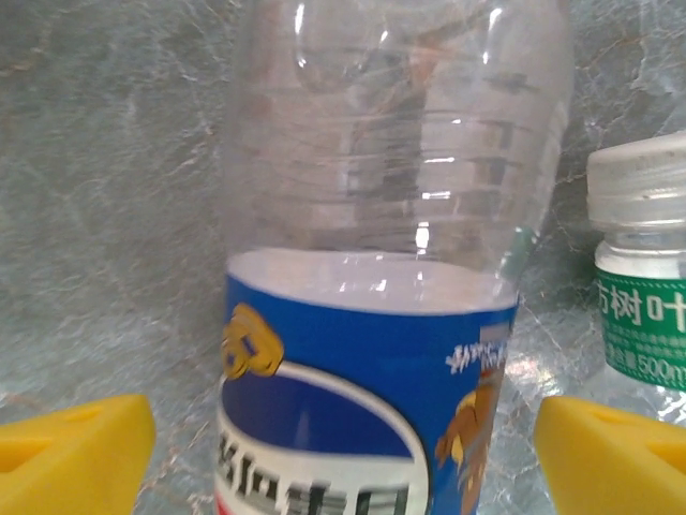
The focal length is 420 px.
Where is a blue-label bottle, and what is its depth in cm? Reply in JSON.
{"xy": [375, 355], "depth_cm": 7.0}
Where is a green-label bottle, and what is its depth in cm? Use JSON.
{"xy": [643, 269], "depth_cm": 9.6}
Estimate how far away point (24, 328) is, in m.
0.12
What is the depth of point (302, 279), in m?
0.07
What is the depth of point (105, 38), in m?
0.11
